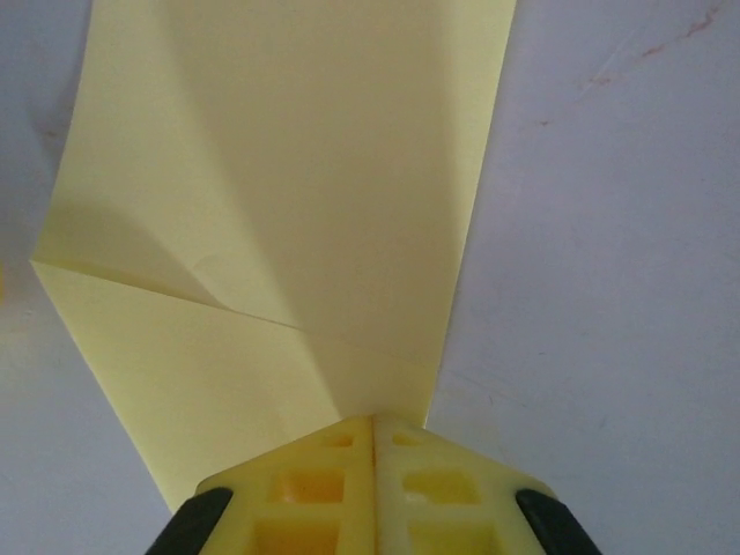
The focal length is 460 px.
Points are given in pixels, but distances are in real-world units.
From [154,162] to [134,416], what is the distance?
0.203 feet

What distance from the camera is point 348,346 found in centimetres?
9.7

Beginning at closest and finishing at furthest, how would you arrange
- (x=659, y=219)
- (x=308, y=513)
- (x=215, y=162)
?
1. (x=308, y=513)
2. (x=659, y=219)
3. (x=215, y=162)

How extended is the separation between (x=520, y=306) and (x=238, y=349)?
0.06 meters

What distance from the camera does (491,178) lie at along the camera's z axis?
0.297 feet

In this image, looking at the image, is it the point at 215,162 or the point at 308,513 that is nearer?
the point at 308,513

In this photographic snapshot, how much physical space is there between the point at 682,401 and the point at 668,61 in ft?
0.21

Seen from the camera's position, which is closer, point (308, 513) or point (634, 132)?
point (308, 513)

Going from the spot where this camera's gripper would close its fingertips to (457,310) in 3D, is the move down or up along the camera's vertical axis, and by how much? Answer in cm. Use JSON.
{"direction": "up", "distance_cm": 2.7}

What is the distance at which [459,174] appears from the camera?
92mm

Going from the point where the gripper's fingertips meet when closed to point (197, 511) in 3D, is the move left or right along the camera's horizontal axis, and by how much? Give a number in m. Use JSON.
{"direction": "left", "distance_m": 0.024}

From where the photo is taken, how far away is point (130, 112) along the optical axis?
109mm

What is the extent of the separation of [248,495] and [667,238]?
0.08 meters

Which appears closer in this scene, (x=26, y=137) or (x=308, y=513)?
(x=308, y=513)

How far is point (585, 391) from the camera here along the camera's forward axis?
8.7 centimetres

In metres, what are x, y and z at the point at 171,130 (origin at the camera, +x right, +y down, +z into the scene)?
(-0.046, -0.035, 0.107)

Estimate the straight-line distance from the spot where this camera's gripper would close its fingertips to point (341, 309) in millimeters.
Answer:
28

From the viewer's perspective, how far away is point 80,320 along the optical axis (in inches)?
4.46

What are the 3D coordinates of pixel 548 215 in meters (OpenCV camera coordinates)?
(0.035, -0.012, 0.088)

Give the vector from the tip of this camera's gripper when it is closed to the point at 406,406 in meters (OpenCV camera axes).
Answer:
(0.007, -0.007, 0.001)

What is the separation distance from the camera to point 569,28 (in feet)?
0.28

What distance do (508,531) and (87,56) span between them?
13.5 cm

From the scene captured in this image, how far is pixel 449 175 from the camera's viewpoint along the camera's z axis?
0.303 feet

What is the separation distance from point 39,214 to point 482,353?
115mm

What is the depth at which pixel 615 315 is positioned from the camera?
0.09 m

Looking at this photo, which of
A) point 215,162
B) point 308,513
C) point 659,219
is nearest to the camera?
point 308,513

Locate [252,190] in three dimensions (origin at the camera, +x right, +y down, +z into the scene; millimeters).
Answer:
(-26, -20, 102)
